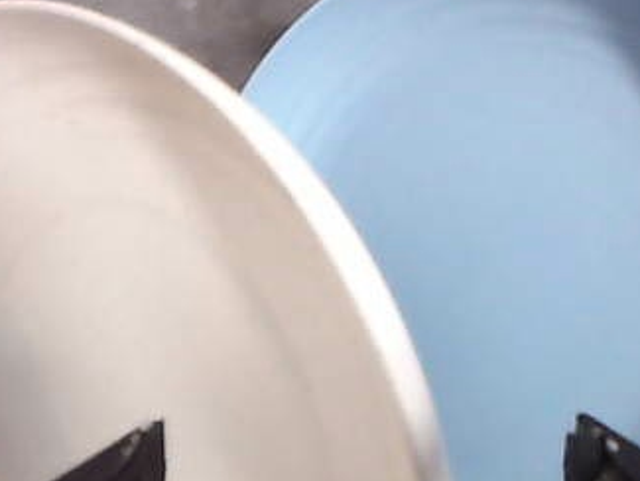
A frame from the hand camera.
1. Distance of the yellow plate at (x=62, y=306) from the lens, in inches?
8.5 in
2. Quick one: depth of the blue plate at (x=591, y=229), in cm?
25.5 cm
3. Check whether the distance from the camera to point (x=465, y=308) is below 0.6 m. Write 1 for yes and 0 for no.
1
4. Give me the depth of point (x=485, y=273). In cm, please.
27.5 cm
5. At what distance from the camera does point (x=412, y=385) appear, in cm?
13.1 cm
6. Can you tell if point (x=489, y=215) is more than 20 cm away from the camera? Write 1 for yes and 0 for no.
1
